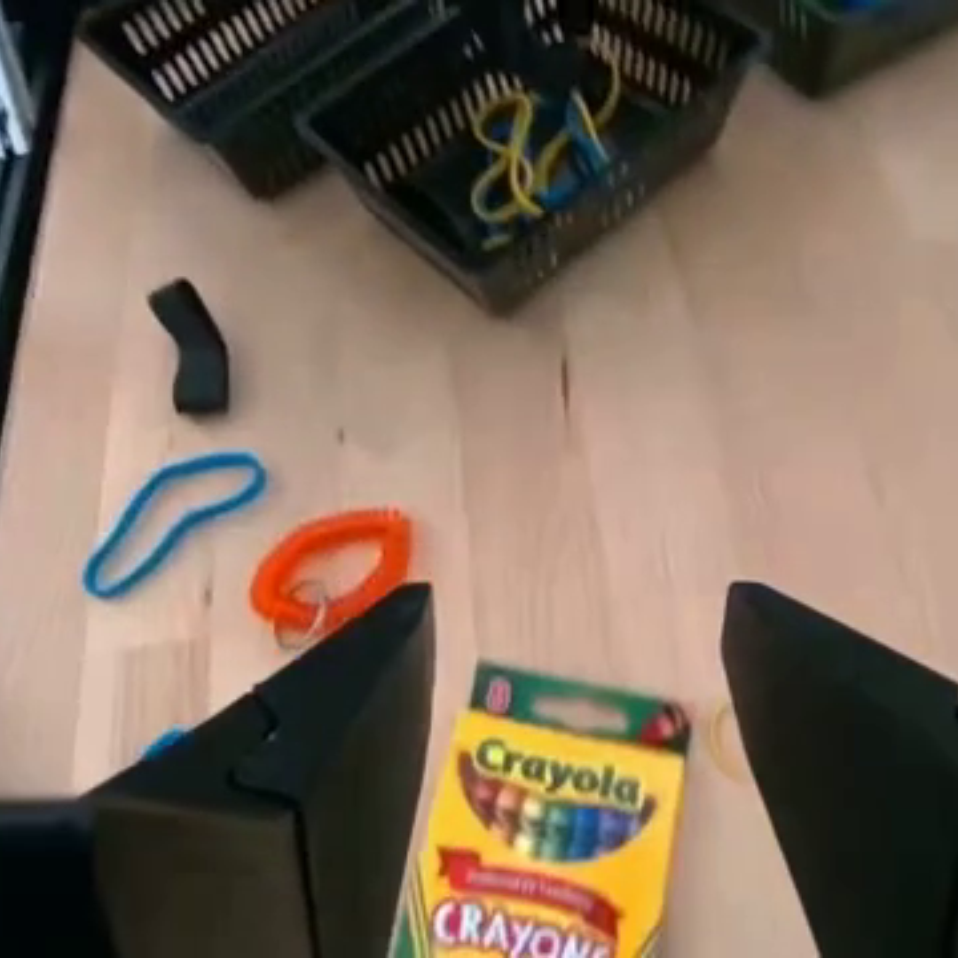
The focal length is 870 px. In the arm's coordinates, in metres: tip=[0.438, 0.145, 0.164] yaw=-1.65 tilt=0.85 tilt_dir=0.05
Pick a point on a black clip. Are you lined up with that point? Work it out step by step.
Black clip: at (195, 347)
Spot straight below the gripper: (628, 796)
Gap right in the picture ≈ -0.161 m
Gap up in the picture ≈ 0.171 m
Picture right, in the arm's axes = (cos(yaw), sin(yaw)) = (cos(-1.65), sin(-1.65)) = (-0.079, -0.997)
Picture up, in the arm's axes = (-sin(yaw), cos(yaw)) = (0.997, -0.079)
Move = gap right × picture right + gap up × picture up = -0.161 × (-0.079, -0.997) + 0.171 × (0.997, -0.079) = (0.183, 0.147) m
Goal = tip + move = (0.438, 0.145) + (0.183, 0.147) = (0.621, 0.292) m
Length of the move = √(0.183² + 0.147²) = 0.235 m
Lined up (within 0.02 m)? 0.235 ≥ 0.02, so no
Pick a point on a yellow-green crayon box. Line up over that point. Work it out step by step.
Yellow-green crayon box: at (554, 826)
Spot straight below the gripper: (628, 796)
Gap right in the picture ≈ -0.021 m
Gap up in the picture ≈ -0.008 m
Picture right, in the arm's axes = (cos(yaw), sin(yaw)) = (cos(-1.65), sin(-1.65)) = (-0.079, -0.997)
Picture up, in the arm's axes = (-sin(yaw), cos(yaw)) = (0.997, -0.079)
Move = gap right × picture right + gap up × picture up = -0.021 × (-0.079, -0.997) + (-0.008) × (0.997, -0.079) = (-0.006, 0.022) m
Goal = tip + move = (0.438, 0.145) + (-0.006, 0.022) = (0.432, 0.167) m
Length of the move = √((-0.006)² + 0.022²) = 0.023 m
Lined up before the move (within 0.02 m)? 0.023 ≥ 0.02, so no
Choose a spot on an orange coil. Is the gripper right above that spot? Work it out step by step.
Orange coil: at (328, 565)
Spot straight below the gripper: (628, 796)
Gap right in the picture ≈ -0.102 m
Gap up in the picture ≈ 0.080 m
Picture right, in the arm's axes = (cos(yaw), sin(yaw)) = (cos(-1.65), sin(-1.65)) = (-0.079, -0.997)
Picture up, in the arm's axes = (-sin(yaw), cos(yaw)) = (0.997, -0.079)
Move = gap right × picture right + gap up × picture up = -0.102 × (-0.079, -0.997) + 0.080 × (0.997, -0.079) = (0.088, 0.095) m
Goal = tip + move = (0.438, 0.145) + (0.088, 0.095) = (0.526, 0.240) m
Length of the move = √(0.088² + 0.095²) = 0.129 m
Lined up (within 0.02 m)? 0.129 ≥ 0.02, so no
